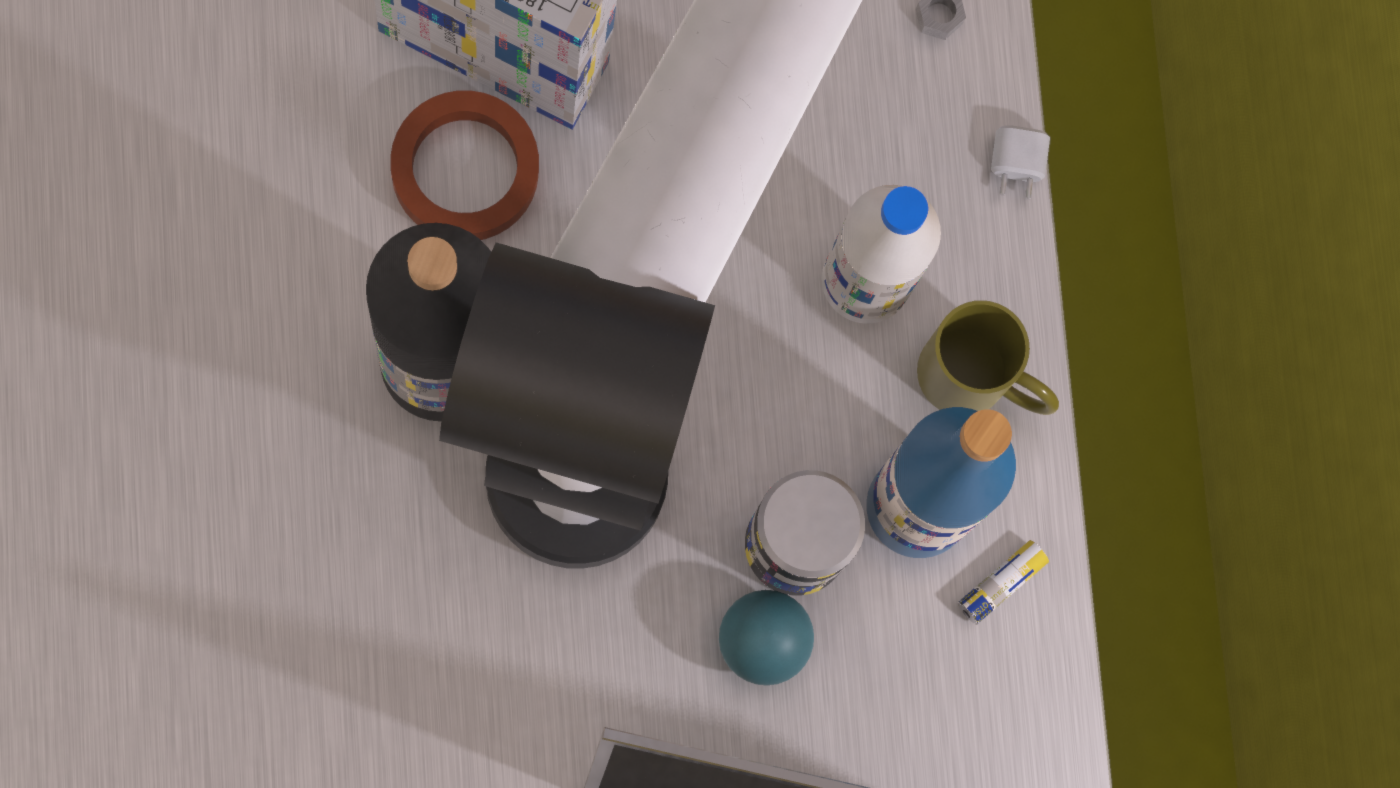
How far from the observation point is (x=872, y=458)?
6.875ft

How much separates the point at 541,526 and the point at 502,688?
11.9 centimetres

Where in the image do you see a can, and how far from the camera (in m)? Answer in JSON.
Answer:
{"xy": [804, 532], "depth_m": 1.970}

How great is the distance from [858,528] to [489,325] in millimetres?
698

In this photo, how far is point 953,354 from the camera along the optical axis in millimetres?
2110

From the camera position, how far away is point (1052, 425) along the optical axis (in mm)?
2109

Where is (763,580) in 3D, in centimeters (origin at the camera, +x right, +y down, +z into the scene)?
(4.5, 13.2, 205.9)

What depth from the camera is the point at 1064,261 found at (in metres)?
3.109

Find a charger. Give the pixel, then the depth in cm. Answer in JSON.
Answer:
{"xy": [1020, 156], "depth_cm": 212.0}

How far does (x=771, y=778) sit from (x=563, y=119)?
54.6cm

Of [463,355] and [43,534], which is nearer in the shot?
[463,355]

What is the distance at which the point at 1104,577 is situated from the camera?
3.047 metres

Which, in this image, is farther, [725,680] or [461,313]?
[725,680]

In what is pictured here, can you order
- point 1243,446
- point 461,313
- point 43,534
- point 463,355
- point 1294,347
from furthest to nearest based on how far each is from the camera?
point 1243,446
point 1294,347
point 43,534
point 461,313
point 463,355

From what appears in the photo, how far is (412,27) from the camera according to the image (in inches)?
81.78

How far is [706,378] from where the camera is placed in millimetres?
2098

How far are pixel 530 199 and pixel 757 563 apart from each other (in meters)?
0.315

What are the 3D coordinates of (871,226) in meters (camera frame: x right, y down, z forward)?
(0.115, -0.112, 1.947)

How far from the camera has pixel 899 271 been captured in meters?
1.966
